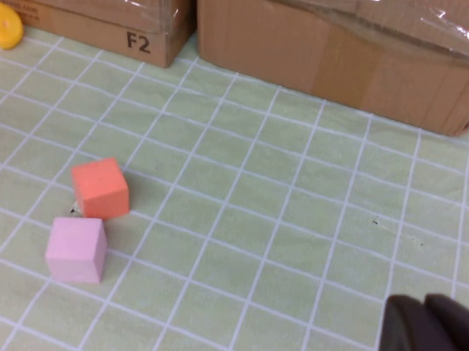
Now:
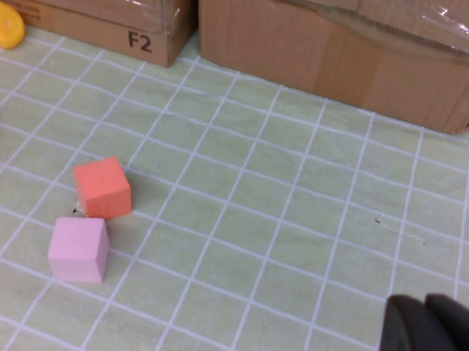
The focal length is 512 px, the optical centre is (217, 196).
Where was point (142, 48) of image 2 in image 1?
[141, 49]
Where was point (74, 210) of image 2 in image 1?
[72, 210]
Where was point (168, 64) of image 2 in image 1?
[166, 65]
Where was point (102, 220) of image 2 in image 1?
[99, 220]
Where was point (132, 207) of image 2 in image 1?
[130, 207]
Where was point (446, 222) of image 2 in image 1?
[444, 224]
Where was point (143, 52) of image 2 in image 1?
[141, 52]
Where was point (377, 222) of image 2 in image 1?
[375, 223]
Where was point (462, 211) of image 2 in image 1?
[460, 213]
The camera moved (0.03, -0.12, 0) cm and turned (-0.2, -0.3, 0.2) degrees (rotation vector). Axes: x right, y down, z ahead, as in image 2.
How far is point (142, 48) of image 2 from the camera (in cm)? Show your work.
Match in image 1: (141, 49)
Lens distortion: small
Corrected for the turn = (141, 49) rotated by (0.2, 0.3, -0.2) degrees = (143, 47)
Shift in x = 143 - 142 = 1 px, too small to triangulate
Depth ≈ 54.1 cm
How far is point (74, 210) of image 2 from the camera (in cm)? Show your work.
Match in image 1: (72, 210)
Lens distortion: small
Corrected for the turn = (72, 210) rotated by (0.2, 0.3, -0.2) degrees = (75, 209)
Shift in x = 75 - 74 = 1 px, too small to triangulate
Depth ≈ 43.3 cm
